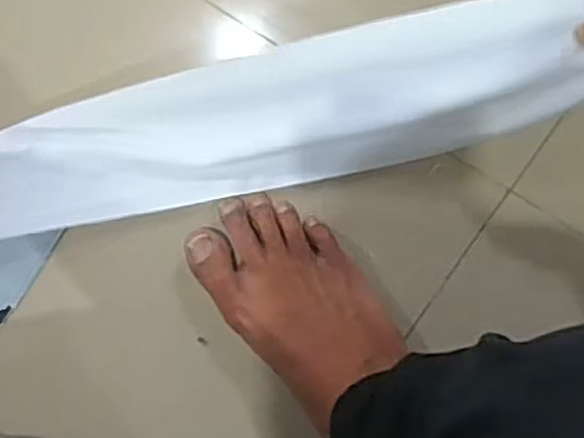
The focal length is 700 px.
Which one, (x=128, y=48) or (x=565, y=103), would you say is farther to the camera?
(x=128, y=48)

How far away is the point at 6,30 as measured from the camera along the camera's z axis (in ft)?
1.69

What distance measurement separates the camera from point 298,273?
1.719ft

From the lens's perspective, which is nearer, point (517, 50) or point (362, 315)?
point (517, 50)

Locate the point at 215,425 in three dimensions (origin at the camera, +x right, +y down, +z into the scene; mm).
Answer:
(-61, 159, 566)

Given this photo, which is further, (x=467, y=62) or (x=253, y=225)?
(x=253, y=225)

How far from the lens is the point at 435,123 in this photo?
1.636ft

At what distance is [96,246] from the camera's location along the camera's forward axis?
55.4cm

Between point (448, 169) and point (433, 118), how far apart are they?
0.199 feet

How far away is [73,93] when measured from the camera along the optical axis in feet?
1.78

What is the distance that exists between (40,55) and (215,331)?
0.859 ft

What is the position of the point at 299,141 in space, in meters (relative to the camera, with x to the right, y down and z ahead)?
(0.005, -0.058, 0.521)

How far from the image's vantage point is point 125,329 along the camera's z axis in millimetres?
562

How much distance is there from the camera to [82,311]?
0.56 meters

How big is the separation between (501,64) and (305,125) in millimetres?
137

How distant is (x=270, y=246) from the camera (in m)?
0.53

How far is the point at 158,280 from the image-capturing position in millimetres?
559

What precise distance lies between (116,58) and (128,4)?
0.145 ft

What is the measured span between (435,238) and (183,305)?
200 millimetres

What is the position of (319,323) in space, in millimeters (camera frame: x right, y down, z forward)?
(17, 72, 515)

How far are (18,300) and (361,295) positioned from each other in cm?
27.3
